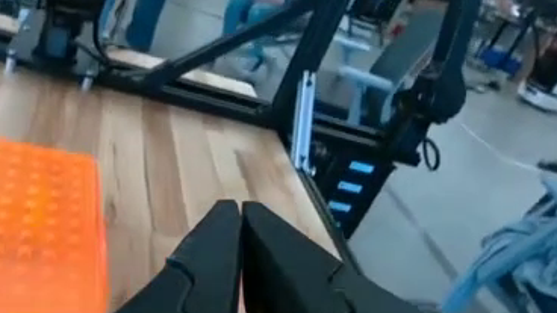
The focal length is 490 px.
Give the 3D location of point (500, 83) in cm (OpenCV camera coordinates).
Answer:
(212.5, -71.4, 511.6)

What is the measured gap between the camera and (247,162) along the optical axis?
0.687 meters

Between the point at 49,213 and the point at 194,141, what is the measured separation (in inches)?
13.42

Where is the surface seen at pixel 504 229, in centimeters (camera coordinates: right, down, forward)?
(66.7, 21.6, 159.1)

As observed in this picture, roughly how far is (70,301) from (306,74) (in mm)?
554

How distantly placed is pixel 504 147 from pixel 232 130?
4.364 meters

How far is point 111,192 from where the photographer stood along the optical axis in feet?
1.646

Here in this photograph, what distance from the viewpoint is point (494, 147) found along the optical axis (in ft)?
14.825

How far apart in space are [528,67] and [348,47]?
118.73 inches

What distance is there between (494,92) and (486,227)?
2.457 metres

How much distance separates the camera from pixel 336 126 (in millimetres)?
899

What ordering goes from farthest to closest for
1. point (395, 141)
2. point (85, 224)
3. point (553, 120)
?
point (553, 120) → point (395, 141) → point (85, 224)

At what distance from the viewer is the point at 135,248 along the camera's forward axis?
1.469ft

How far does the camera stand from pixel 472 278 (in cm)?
166.9

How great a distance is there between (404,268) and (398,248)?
138mm

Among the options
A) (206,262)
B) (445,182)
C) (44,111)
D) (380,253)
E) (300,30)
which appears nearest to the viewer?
(206,262)

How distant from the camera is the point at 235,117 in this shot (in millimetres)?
789

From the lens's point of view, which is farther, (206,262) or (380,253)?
(380,253)

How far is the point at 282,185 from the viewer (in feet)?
2.203

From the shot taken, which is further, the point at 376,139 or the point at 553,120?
the point at 553,120

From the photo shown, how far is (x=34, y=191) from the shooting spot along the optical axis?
1.162 ft

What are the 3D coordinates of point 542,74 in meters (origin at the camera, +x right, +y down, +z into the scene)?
(2.473, -0.784, 5.041)

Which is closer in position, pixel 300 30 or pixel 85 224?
pixel 85 224
